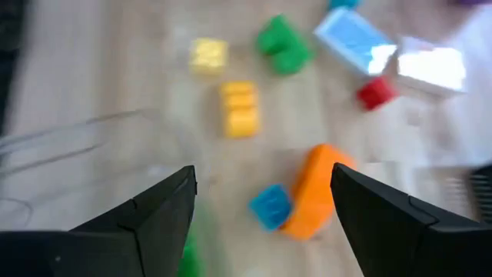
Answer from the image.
(1) With a tolerance of 4.7 centimetres, is the gripper pointed at the small blue brick at (270, 206)? Write 1 for yes and 0 for no.
Solution: 0
(2) How far in the gripper's pointing direction does the small blue brick at (270, 206) lie beyond the fingertips in cm?
Solution: 9.9
